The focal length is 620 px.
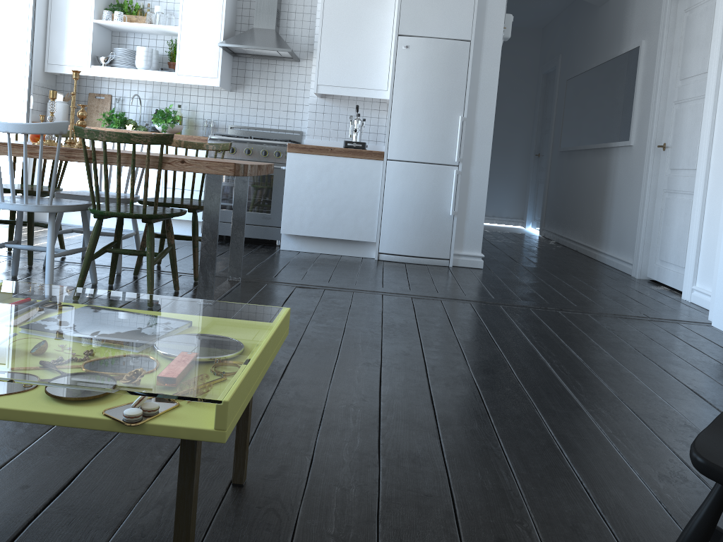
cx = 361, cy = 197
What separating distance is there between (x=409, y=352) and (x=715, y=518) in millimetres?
1730

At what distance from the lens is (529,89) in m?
9.72

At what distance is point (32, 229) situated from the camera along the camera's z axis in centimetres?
363

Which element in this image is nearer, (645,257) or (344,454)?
(344,454)

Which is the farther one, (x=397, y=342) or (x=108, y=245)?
(x=108, y=245)

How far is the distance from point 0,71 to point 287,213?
11632 mm

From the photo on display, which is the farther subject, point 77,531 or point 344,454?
point 344,454

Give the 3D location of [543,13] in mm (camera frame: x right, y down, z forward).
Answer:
(2568, -2588, 8781)

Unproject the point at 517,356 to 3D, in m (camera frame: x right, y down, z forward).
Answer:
(0.67, 0.69, 2.68)

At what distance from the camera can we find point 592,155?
6.80 meters

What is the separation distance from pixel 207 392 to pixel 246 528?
7773mm

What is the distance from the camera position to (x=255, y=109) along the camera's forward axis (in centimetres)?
585

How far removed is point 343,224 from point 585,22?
4408 mm

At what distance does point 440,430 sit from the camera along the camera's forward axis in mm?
1840

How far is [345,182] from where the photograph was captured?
5.02 m

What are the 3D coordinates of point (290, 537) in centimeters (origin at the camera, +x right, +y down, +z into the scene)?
(-14, 69, 125)

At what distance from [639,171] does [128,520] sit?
5.23 metres

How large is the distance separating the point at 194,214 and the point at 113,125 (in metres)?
2.27

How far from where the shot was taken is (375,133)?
568 cm

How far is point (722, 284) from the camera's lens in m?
3.01

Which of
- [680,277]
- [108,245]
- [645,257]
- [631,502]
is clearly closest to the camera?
[631,502]

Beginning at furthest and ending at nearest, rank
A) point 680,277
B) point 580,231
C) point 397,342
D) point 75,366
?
point 75,366
point 580,231
point 680,277
point 397,342

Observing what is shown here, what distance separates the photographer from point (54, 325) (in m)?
6.75
